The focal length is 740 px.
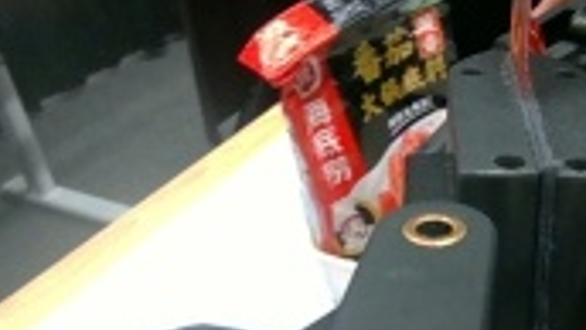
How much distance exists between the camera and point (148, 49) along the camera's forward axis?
2.892 metres

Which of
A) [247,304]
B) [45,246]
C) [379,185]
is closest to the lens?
[379,185]

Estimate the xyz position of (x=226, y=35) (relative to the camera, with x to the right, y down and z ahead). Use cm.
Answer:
(-13.6, -28.5, 169.4)

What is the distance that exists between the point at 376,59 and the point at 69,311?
288 millimetres

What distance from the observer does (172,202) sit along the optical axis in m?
0.700

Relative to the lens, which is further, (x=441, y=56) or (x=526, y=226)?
(x=441, y=56)

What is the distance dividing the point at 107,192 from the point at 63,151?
343 mm

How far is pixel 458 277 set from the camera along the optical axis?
0.068 metres

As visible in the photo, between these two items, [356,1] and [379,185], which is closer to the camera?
[356,1]

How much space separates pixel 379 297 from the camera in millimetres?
67

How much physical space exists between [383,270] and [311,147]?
387 millimetres

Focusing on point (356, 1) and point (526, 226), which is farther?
point (356, 1)

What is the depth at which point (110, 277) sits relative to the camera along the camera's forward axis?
60.2cm

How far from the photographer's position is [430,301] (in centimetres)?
6.5

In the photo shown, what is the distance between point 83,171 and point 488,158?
7.242 feet

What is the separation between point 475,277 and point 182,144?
87.34 inches

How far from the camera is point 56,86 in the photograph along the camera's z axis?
2652 millimetres

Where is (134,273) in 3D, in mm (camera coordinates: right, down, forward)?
(-114, 82, 601)

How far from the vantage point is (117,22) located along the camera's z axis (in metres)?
2.771

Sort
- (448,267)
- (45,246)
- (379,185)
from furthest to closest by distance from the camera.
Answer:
1. (45,246)
2. (379,185)
3. (448,267)

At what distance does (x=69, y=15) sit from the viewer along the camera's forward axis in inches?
103.48

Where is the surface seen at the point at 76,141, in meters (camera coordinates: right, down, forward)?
(-0.621, -0.073, 2.402)
